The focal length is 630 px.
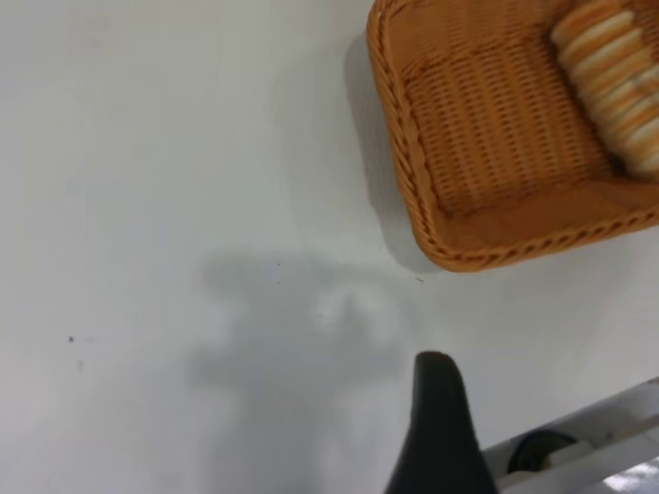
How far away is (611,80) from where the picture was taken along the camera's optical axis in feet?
1.514

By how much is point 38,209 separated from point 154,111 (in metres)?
0.118

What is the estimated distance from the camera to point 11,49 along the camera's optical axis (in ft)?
1.626

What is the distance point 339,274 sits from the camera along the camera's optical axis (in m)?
0.509

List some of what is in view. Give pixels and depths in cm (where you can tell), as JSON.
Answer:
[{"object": "bread", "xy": [613, 72], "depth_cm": 46.0}, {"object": "basket", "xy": [431, 205], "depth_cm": 46.5}, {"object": "metal frame rail", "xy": [588, 448]}]

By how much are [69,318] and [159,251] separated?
8.5cm

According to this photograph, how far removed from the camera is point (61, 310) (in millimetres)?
493

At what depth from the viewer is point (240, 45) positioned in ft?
1.669

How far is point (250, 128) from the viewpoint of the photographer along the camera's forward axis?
507mm

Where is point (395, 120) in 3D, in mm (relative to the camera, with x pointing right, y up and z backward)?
(39, 89, -418)

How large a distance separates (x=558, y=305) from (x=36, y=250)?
1.369 ft

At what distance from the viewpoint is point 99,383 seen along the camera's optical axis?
49.4 cm

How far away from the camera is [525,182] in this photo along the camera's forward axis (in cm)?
50.2

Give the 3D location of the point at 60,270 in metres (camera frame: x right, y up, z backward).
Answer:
(-0.214, -0.012, -0.494)

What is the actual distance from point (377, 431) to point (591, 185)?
257 millimetres
